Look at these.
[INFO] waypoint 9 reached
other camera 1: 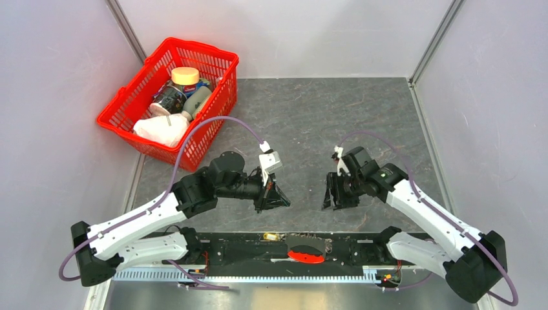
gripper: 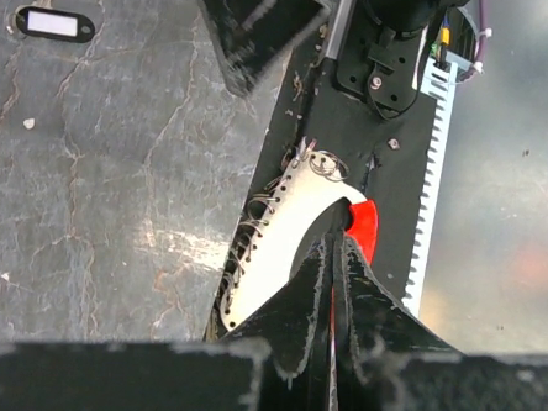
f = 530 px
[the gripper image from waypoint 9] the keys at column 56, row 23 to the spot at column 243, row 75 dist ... 18.1 cm
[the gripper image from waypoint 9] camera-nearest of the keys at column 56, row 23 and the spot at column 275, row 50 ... The spot at column 275, row 50
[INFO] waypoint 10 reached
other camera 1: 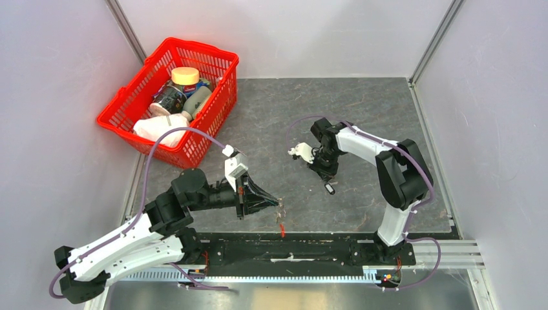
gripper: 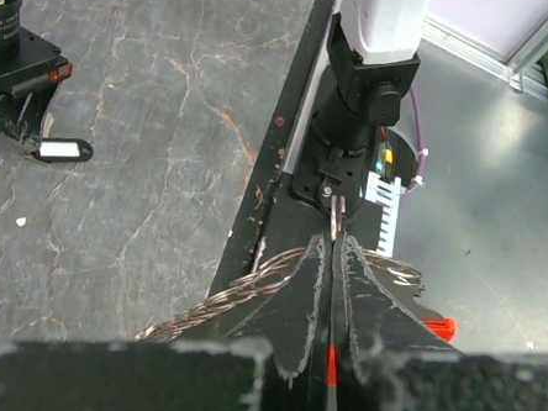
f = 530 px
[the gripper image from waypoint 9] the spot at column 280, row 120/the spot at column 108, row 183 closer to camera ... The spot at column 108, row 183
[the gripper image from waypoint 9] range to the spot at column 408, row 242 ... 42.5 cm
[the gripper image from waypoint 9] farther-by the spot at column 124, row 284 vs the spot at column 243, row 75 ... 8.3 cm
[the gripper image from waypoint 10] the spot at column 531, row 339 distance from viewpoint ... 52.7 cm
